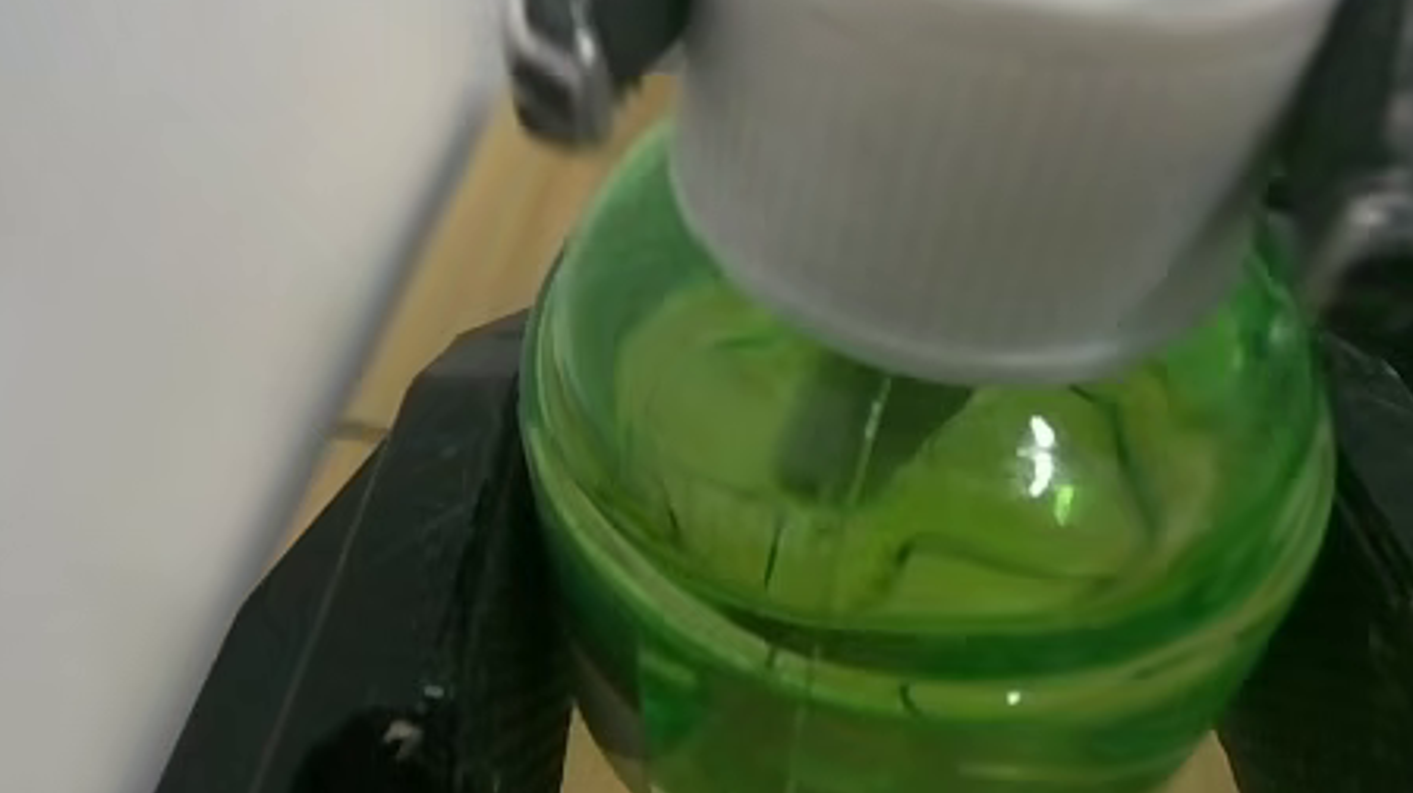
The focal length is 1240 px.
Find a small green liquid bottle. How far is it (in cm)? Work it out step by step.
Position in the image: (907, 634)
Edge pixels: (533, 475), (1276, 623)
Size in the image = sqrt((1276 - 533)**2 + (623 - 475)**2) = 758 px
True size ~ 3.9 cm
Depth = focal length * true size / size in the image = 1240 * 3.9 / 758 = 6.4 cm
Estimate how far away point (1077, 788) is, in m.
0.063
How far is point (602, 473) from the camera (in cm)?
6.2
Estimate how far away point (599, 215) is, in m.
0.068
